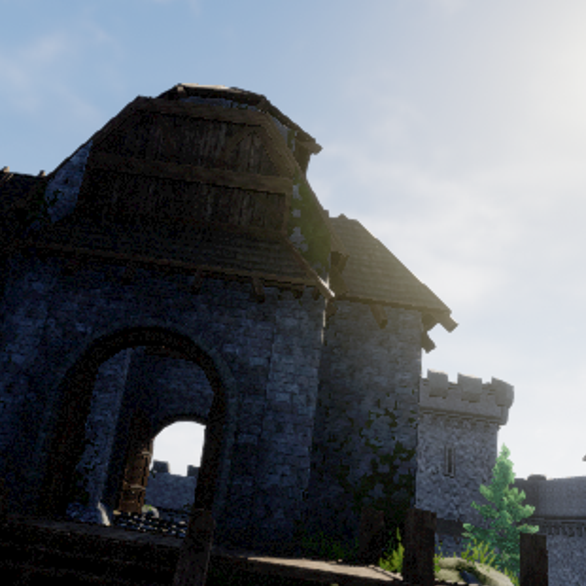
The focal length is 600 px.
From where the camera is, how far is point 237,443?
11.1 metres

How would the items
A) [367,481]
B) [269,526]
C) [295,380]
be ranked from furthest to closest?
1. [367,481]
2. [295,380]
3. [269,526]

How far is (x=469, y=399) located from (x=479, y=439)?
10.0 ft

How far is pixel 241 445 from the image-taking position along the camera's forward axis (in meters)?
11.2

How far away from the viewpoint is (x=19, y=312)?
1150 cm

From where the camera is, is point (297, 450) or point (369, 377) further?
point (369, 377)

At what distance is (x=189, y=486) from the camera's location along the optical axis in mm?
46943

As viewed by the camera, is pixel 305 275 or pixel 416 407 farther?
pixel 416 407

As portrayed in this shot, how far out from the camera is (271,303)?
1216cm

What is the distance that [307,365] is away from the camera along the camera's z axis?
11766 mm

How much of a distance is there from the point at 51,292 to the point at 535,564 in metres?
10.4

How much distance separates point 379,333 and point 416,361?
3.72 ft

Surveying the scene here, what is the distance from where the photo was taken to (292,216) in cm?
1280

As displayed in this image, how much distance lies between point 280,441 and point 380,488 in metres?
4.03

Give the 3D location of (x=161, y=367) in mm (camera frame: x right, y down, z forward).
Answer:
(-5124, 2887, 22963)

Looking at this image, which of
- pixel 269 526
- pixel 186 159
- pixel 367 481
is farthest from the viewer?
pixel 367 481

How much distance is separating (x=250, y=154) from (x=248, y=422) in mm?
5856

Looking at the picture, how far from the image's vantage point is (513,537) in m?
36.6

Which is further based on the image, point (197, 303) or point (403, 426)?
point (403, 426)

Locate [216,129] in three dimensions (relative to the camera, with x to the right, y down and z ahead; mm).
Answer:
(-1760, -3666, 13451)

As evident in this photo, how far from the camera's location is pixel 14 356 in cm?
1120

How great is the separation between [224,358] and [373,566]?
14.7 ft

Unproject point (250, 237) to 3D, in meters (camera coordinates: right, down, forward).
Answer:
(-0.92, -1.15, 12.53)
